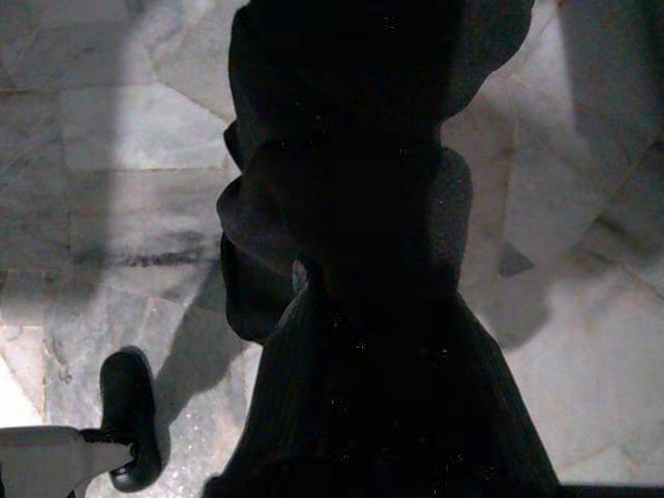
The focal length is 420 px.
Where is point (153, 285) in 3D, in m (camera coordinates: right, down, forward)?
(-0.270, 0.066, 0.635)

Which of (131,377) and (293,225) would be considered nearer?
(293,225)

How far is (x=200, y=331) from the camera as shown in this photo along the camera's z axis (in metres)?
0.621

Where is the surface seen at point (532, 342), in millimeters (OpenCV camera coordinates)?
(302, 150, 624)

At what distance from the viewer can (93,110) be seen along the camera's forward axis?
69.3 cm

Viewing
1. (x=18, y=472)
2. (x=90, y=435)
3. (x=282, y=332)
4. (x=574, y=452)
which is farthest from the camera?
(x=574, y=452)

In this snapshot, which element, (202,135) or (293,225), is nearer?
(293,225)

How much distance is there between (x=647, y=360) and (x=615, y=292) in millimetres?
106

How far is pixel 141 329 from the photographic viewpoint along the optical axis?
62.5 cm

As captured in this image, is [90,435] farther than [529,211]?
No

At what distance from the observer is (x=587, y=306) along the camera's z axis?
0.636 metres

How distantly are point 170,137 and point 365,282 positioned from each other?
2.257 feet

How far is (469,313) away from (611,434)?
705 mm

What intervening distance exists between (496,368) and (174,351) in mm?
625

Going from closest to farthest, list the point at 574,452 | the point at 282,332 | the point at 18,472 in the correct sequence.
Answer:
the point at 282,332 → the point at 18,472 → the point at 574,452

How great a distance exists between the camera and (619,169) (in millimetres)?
667

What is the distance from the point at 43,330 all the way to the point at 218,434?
30.9cm

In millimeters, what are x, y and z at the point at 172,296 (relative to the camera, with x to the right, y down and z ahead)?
(-238, 81, 631)

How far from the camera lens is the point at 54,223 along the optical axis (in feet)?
2.161

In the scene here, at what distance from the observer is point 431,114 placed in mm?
75

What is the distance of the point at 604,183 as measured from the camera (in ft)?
2.182

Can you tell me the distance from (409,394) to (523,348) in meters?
0.638

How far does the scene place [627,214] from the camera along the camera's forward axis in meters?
0.657
